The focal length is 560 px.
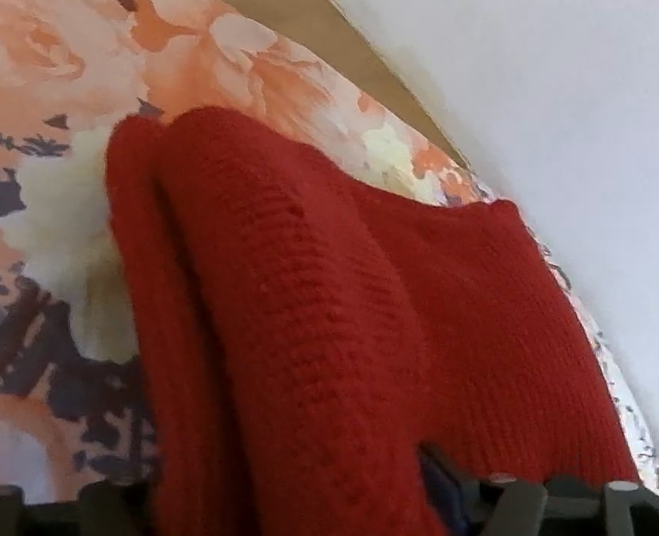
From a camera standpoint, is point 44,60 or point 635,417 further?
point 635,417

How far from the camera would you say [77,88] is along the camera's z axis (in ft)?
0.770

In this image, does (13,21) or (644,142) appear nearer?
(13,21)

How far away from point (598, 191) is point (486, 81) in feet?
0.533

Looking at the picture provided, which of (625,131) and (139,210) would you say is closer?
(139,210)

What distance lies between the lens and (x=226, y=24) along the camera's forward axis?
0.351 metres

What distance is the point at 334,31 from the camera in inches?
21.97

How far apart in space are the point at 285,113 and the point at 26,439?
261 millimetres

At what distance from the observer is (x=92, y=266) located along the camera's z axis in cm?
18.9

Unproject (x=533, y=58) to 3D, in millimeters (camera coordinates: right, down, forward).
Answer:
(210, -218, 525)

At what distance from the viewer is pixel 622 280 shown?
0.545 meters

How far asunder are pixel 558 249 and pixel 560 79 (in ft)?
0.594

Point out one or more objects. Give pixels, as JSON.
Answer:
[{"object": "red knit garment", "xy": [299, 337]}]

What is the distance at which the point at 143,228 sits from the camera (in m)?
0.137

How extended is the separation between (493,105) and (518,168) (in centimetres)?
7.1

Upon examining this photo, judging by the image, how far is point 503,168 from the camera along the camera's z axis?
577 mm

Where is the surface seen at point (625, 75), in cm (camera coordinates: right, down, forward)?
(29.6, -19.9, 48.5)

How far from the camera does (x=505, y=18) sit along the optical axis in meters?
0.525
